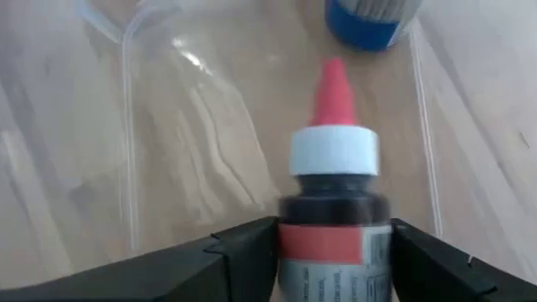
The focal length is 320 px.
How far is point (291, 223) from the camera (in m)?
0.09
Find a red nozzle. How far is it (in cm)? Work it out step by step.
Location: (331, 93)
Opposite edges: (316, 92), (351, 91)
Size in the image = sqrt((351 - 316)**2 + (92 - 91)**2) = 35 px
True size ~ 1.1 cm
Distance = focal length * true size / size in the image = 320 * 1.1 / 35 = 10.1 cm
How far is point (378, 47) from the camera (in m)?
0.12
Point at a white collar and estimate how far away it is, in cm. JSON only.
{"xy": [334, 152], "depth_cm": 9.0}
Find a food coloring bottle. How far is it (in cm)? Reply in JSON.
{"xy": [334, 208], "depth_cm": 8.6}
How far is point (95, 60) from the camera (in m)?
0.14
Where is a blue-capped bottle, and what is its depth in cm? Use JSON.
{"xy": [368, 20], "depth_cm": 11.0}
